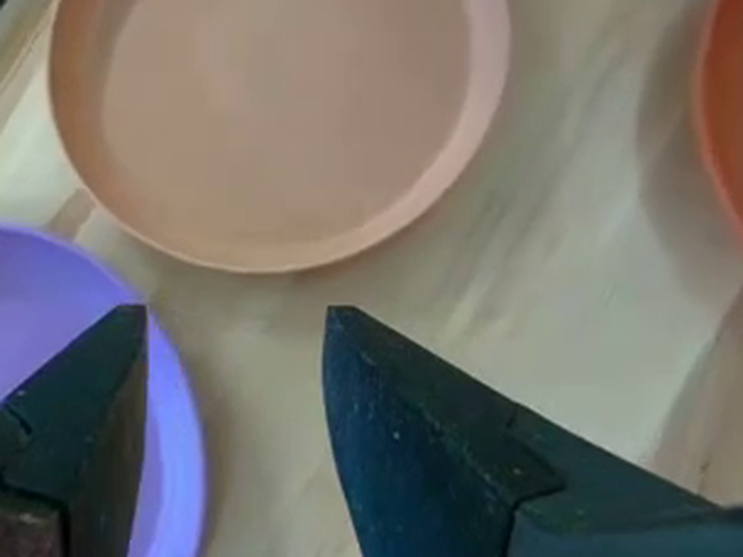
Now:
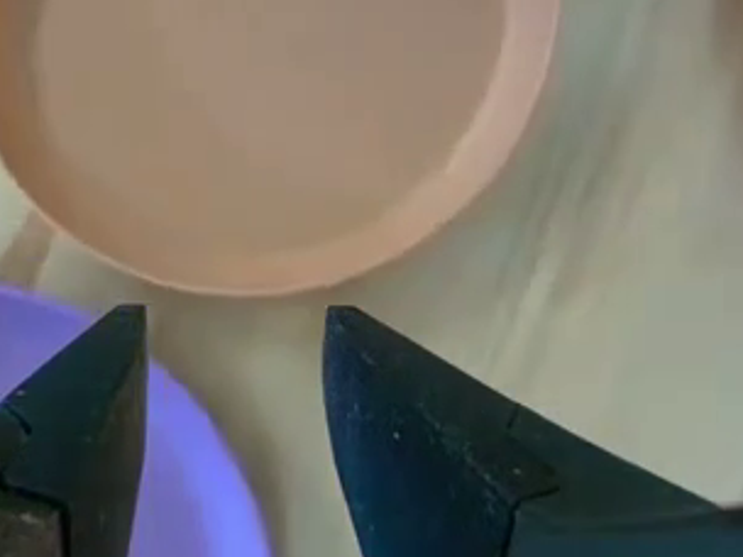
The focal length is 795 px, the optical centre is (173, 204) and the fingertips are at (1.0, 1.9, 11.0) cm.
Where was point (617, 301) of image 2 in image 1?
[532, 322]
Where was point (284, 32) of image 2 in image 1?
[299, 81]
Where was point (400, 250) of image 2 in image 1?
[357, 250]
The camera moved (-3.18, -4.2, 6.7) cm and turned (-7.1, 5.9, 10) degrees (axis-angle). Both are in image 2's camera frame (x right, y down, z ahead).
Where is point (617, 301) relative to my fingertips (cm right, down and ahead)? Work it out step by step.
Match in image 1: (532, 322)
Lens distortion: small
Without the rotation = (532, 322) rotated by (7.1, -5.9, -10) degrees = (442, 166)
Parallax in x = 442 − 617 = -175 px
Pixels from centre = 442 − 173 = 269 px
Depth = (focal length × move right − pixels from centre × move ahead) / parallax = (795 × (-3.18) − 269 × 6.7) / (-175) = (-2528.1 − 1802.3) / (-175) = -4330.4 / (-175) = 24.7 cm
Right of the camera = (x − centre x) × depth / focal length = (617 − 173) × 24.7 / 795 = 13.8 cm
Down from the camera = (y − centre y) × depth / focal length = (301 − 204) × 24.7 / 795 = 3.0 cm
From the fingertips = (right, down, depth) − fingertips = (13.8, 3.0, 24.7) − (1.0, 1.9, 11.0) = (12.8, 1.1, 13.7) cm
Is that point where the fingertips would close? no
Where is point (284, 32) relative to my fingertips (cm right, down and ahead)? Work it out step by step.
Match in image 1: (299, 81)
Lens distortion: small
Without the rotation = (299, 81) rotated by (7.1, -5.9, -10) degrees = (187, -34)
Parallax in x = 187 − 284 = -97 px
Pixels from centre = 187 − 173 = 14 px
Depth = (focal length × move right − pixels from centre × move ahead) / parallax = (795 × (-3.18) − 14 × 6.7) / (-97) = (-2528.1 − 93.8) / (-97) = -2621.9 / (-97) = 27.0 cm
Right of the camera = (x − centre x) × depth / focal length = (284 − 173) × 27.0 / 795 = 3.8 cm
Down from the camera = (y − centre y) × depth / focal length = (32 − 204) × 27.0 / 795 = -5.8 cm
From the fingertips = (right, down, depth) − fingertips = (3.8, -5.8, 27.0) − (1.0, 1.9, 11.0) = (2.8, -7.7, 16.0) cm
Is that point where the fingertips would close? no
